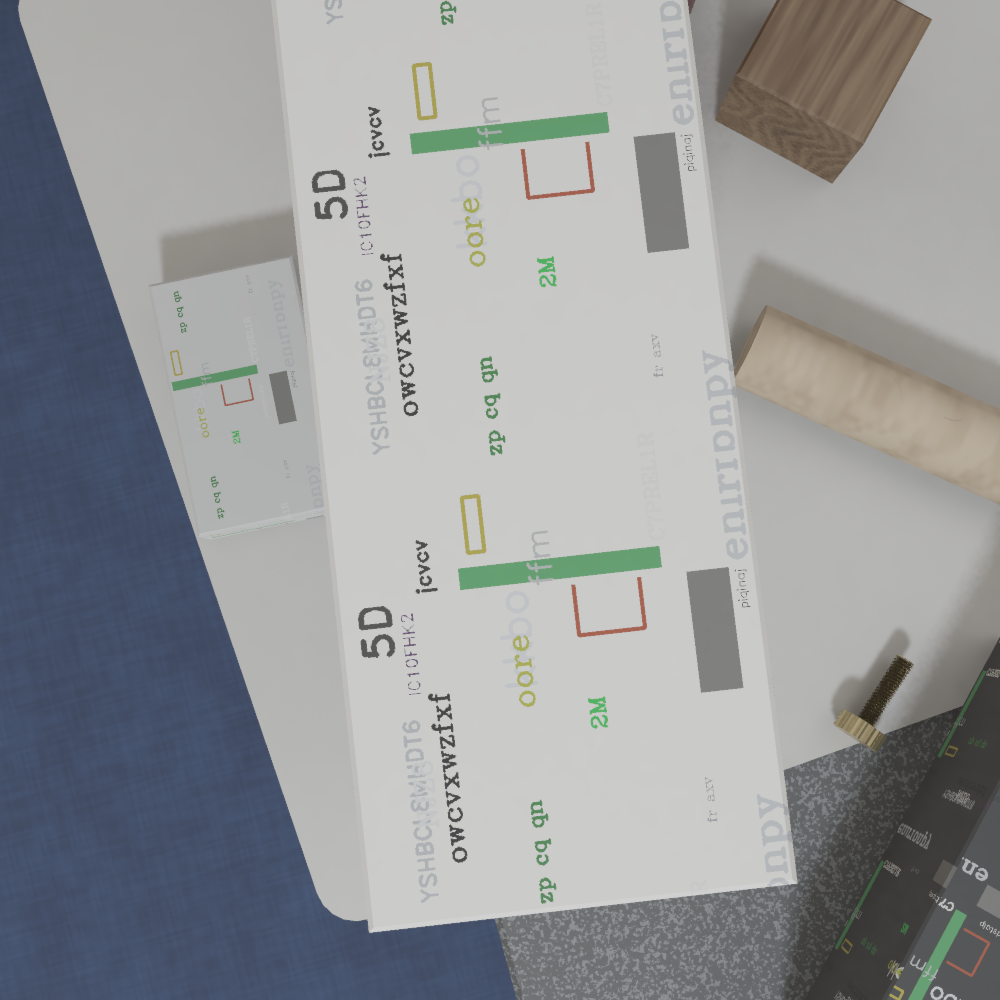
The range from the camera to the block at 821,78 is 0.39 m.
Of the bolt at 874,707 and the box at 529,457, nearest the camera position is the box.
Pixel 6,244 sits 1.28 m from the camera.
